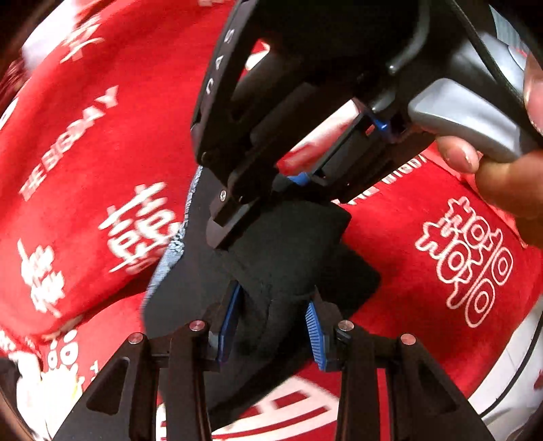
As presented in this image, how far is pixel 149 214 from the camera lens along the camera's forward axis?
0.302 meters

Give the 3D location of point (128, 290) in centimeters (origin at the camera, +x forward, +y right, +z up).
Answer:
(36.3, -31.2, -12.7)

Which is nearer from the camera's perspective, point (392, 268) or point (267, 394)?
point (267, 394)

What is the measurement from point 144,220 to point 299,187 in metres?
0.297

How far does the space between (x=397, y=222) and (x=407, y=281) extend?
0.095 meters

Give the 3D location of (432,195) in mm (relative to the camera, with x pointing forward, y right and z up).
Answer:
(286, 279, 63)

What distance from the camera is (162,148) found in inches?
10.71

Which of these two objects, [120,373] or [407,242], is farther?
[407,242]

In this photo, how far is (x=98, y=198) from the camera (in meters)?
0.264

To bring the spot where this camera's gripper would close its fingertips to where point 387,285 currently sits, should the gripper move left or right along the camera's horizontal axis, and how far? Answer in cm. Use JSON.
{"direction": "right", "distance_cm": 14.5}

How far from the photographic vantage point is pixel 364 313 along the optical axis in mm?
223

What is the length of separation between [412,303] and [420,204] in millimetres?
170

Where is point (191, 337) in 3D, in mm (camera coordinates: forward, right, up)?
(69, -31, -41)

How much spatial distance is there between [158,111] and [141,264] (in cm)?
26.0

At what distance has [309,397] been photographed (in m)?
0.181

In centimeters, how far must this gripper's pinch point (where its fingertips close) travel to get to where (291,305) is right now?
2.9

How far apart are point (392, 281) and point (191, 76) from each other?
15.96 inches

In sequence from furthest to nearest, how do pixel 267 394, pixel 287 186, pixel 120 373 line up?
pixel 267 394, pixel 287 186, pixel 120 373

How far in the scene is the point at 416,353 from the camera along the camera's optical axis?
0.175 feet

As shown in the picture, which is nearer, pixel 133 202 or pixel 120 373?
pixel 120 373

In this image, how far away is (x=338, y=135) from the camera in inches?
14.00

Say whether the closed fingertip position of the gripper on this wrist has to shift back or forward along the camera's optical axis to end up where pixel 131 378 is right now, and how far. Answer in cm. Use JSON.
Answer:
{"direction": "back", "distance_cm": 8.6}

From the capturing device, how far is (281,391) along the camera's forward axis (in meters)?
0.193

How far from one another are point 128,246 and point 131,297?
0.134 metres

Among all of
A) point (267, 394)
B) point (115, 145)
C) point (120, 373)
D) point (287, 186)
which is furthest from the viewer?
point (115, 145)

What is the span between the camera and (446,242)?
23.3 centimetres

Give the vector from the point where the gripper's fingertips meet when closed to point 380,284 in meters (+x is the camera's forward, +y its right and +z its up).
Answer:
(0.106, 0.137, -0.032)
